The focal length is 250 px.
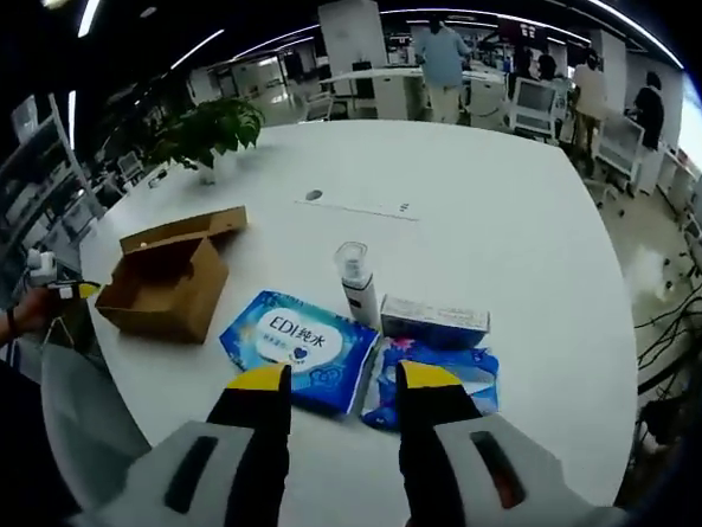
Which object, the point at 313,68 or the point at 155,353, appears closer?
the point at 155,353

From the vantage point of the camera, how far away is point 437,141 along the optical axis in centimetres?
67.2

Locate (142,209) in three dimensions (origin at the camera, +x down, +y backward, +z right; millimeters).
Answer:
(-241, -820, -942)

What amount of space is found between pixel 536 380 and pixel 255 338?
1.160 feet

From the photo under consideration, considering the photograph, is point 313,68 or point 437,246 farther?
point 313,68

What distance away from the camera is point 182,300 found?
0.971 feet

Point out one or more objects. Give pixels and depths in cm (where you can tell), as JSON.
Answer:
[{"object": "flat white-blue carton", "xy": [433, 319], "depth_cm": 24.0}, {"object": "small clear bottle", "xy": [356, 282]}, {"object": "blue soft pack", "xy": [300, 349], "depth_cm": 26.1}, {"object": "box", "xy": [171, 287]}]

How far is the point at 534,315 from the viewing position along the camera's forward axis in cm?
27.4

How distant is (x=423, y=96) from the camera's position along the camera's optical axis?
2.747 meters

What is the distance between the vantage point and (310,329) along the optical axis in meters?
0.281

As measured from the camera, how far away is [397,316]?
251 millimetres

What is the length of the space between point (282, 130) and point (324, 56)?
503.5 centimetres

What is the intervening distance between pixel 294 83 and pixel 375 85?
3454mm

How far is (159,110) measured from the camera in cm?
366.5

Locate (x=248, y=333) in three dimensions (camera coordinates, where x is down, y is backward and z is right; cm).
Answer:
(8.9, -28.6, -12.8)

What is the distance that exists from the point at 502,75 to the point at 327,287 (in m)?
4.780

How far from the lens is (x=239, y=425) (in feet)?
0.200

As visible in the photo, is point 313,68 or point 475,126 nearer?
point 475,126
